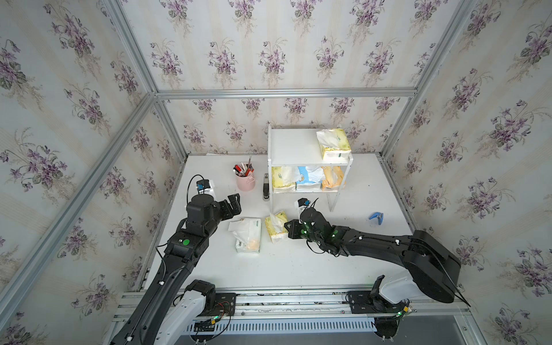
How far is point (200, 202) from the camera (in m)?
0.54
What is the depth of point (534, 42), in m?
0.56
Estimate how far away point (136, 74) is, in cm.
84.9
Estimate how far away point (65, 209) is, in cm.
55.0
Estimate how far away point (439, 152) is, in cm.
87.7
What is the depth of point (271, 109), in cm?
106.0
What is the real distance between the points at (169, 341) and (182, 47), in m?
0.96
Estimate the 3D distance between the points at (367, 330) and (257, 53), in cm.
110.2
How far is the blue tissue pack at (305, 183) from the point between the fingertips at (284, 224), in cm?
18.5
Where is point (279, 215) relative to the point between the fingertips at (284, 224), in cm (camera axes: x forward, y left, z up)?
3.7, 1.8, 2.9
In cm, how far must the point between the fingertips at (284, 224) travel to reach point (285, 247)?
10.7
